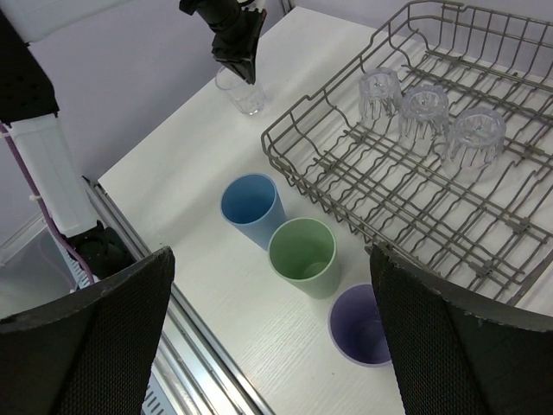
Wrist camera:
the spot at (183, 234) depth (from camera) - 648mm
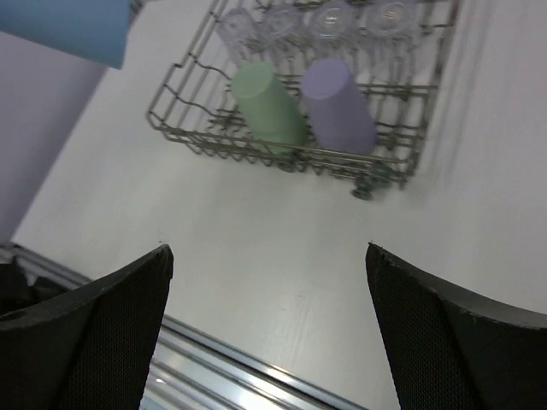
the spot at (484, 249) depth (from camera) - 380mm
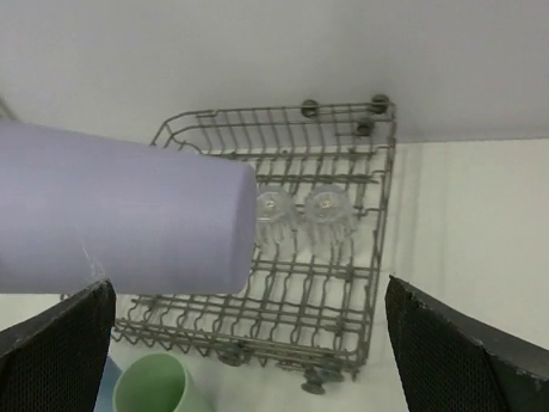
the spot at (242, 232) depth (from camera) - 197mm
